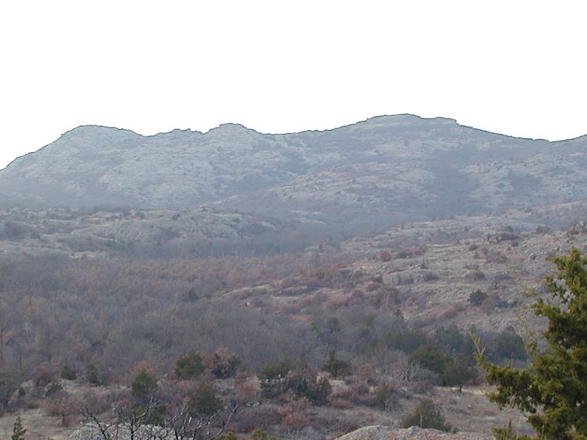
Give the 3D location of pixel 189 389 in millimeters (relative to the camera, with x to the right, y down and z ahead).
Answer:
(-2477, 4079, 16780)

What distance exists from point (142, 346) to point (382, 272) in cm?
1803

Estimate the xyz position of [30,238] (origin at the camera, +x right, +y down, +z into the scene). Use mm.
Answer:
(-17359, 1296, 47333)

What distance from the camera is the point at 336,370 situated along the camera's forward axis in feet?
64.7

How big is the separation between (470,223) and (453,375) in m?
48.0

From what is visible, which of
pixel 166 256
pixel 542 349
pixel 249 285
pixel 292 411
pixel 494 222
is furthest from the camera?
pixel 494 222

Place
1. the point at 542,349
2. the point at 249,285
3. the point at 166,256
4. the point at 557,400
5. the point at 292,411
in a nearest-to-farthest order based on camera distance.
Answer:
the point at 557,400, the point at 292,411, the point at 542,349, the point at 249,285, the point at 166,256

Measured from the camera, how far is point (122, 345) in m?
22.4

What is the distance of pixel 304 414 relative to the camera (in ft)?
50.4

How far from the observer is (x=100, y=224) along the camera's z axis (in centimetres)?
5608

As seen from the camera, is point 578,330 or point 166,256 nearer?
point 578,330

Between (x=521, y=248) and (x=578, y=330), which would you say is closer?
(x=578, y=330)

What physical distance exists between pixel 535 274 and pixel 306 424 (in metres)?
20.7

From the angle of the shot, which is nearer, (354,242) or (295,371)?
(295,371)

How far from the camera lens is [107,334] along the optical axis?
2381 cm

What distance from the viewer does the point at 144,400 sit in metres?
14.6

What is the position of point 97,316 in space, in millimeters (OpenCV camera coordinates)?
(-7489, 3713, 27082)

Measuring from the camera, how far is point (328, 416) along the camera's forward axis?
15682 millimetres

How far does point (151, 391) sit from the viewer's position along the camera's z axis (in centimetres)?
1617

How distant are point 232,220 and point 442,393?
1898 inches

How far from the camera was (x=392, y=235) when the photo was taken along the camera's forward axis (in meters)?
58.2

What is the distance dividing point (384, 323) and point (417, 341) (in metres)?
3.58

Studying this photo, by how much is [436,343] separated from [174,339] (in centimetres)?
871
